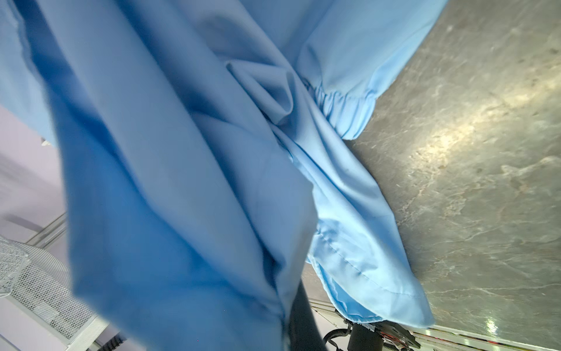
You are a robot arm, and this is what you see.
camera depth of pixel <362, 39> (centimeters)	9
the gathered elastic cuff at <345, 106> ↔ the tabletop at <470, 152> distance (centimeters)	7
range to the gathered elastic cuff at <345, 106> (centimeters)	12
shallower of the tabletop at <470, 152> and pixel <428, 250>	tabletop at <470, 152>
